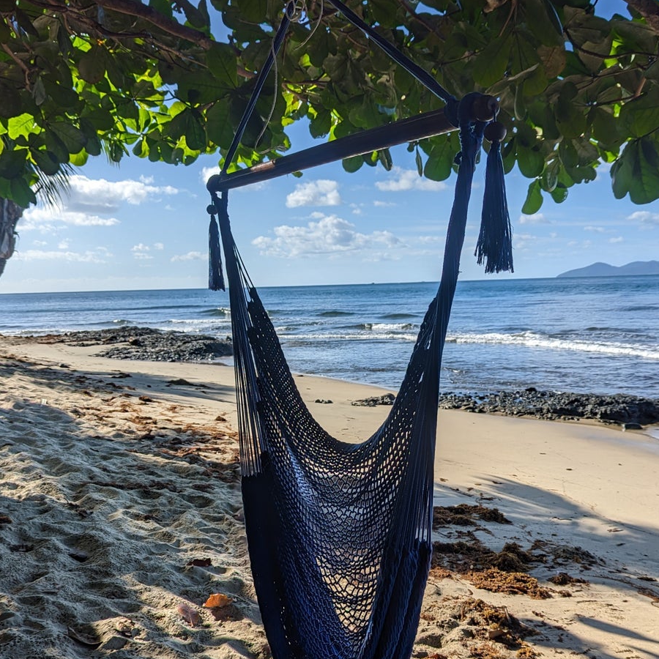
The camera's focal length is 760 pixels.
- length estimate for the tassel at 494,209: 1.1 feet
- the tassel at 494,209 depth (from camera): 5.8 feet
